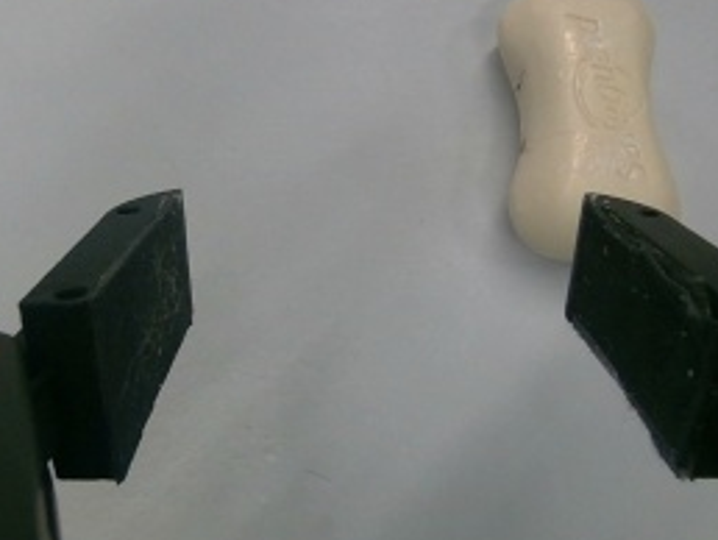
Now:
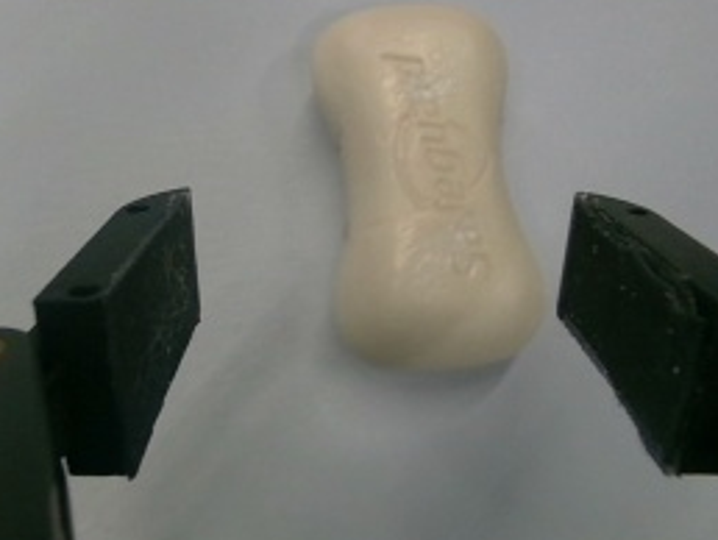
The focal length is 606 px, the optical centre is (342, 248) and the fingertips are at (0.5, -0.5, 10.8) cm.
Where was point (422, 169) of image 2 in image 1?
[594, 98]
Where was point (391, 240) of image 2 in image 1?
[569, 147]
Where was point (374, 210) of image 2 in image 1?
[554, 125]
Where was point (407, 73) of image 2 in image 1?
[584, 29]
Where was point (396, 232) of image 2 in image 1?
[573, 141]
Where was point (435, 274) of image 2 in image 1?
[603, 173]
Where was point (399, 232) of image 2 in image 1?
[576, 141]
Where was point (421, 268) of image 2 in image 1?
[593, 168]
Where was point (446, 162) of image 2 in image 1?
[613, 96]
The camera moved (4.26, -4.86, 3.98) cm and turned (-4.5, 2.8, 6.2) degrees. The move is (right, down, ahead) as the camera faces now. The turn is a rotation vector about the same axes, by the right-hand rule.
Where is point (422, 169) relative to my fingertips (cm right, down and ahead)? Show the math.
Match in image 1: (594, 98)
Lens distortion: small
Corrected for the turn = (594, 98) rotated by (4.5, -2.8, -6.2) degrees = (545, 25)
Parallax in y = 25 - 169 = -144 px
Pixels from centre = 25 - 248 = -223 px
Depth = (focal length × move down - pixels from centre × move ahead) / parallax = (606 × (-4.86) - (-223) × 3.98) / (-144) = (-2945.16 - (-887.54)) / (-144) = -2057.62 / (-144) = 14.3 cm
Right of the camera = (x - centre x) × depth / focal length = (422 - 342) × 14.3 / 606 = 1.9 cm
Down from the camera = (y - centre y) × depth / focal length = (169 - 248) × 14.3 / 606 = -1.9 cm
From the fingertips = (right, down, depth) - fingertips = (1.9, -1.9, 14.3) - (0.5, -0.5, 10.8) = (1.4, -1.4, 3.5) cm
Would the fingertips close on that exact spot? no
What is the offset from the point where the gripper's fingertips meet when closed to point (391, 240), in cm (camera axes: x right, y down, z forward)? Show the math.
Match in image 1: (569, 147)
Lens distortion: small
Corrected for the turn = (569, 147) rotated by (4.5, -2.8, -6.2) degrees = (525, 77)
Parallax in y = 77 - 240 = -163 px
Pixels from centre = 77 - 248 = -171 px
Depth = (focal length × move down - pixels from centre × move ahead) / parallax = (606 × (-4.86) - (-171) × 3.98) / (-163) = (-2945.16 - (-680.58)) / (-163) = -2264.58 / (-163) = 13.9 cm
Right of the camera = (x - centre x) × depth / focal length = (391 - 342) × 13.9 / 606 = 1.1 cm
Down from the camera = (y - centre y) × depth / focal length = (240 - 248) × 13.9 / 606 = -0.2 cm
From the fingertips = (right, down, depth) - fingertips = (1.1, -0.2, 13.9) - (0.5, -0.5, 10.8) = (0.6, 0.3, 3.1) cm
Would the fingertips close on that exact spot? no
